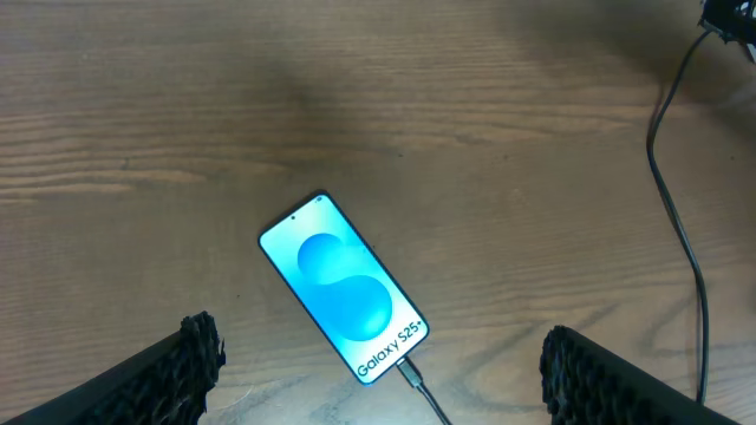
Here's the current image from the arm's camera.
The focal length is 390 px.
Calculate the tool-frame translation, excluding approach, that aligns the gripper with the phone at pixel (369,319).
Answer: left by 10 mm, then down by 149 mm
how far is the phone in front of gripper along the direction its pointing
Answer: approx. 179 mm
